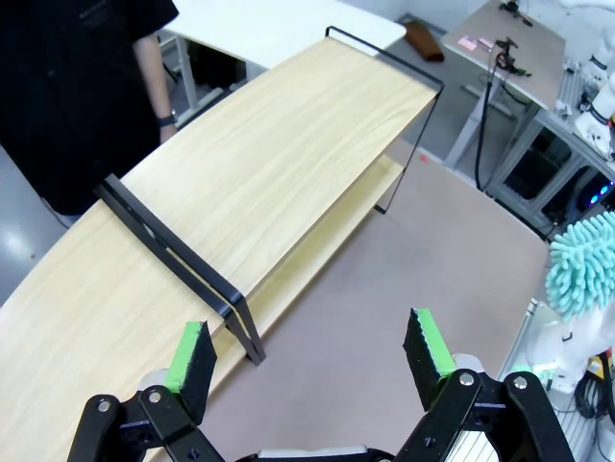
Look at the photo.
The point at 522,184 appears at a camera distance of 173.8 centimeters.
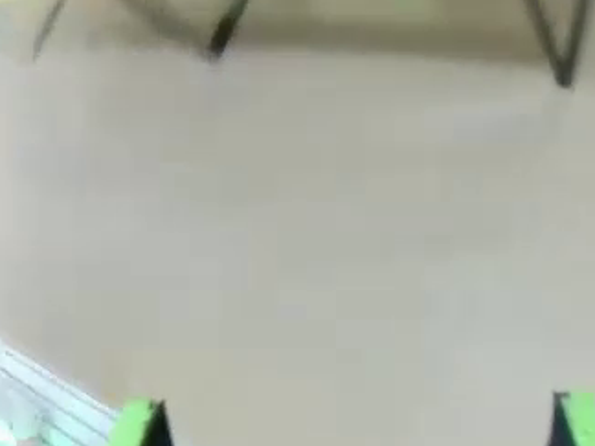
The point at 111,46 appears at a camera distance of 87.3 centimeters.
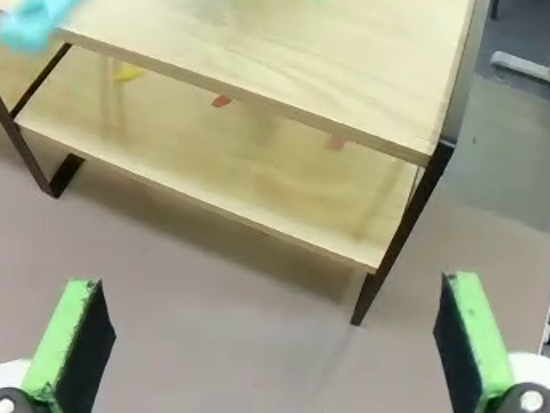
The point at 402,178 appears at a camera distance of 53.6 centimeters.
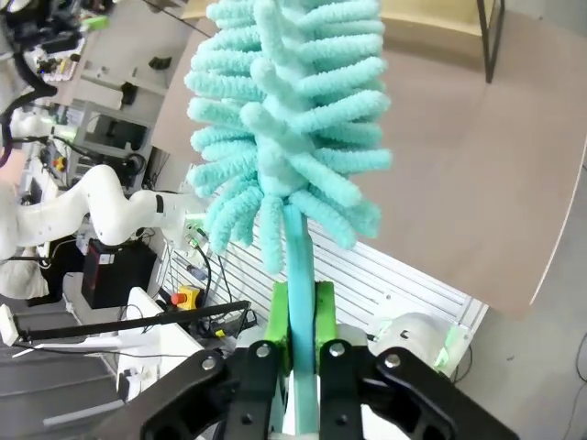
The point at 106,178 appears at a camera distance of 81.4 centimeters.
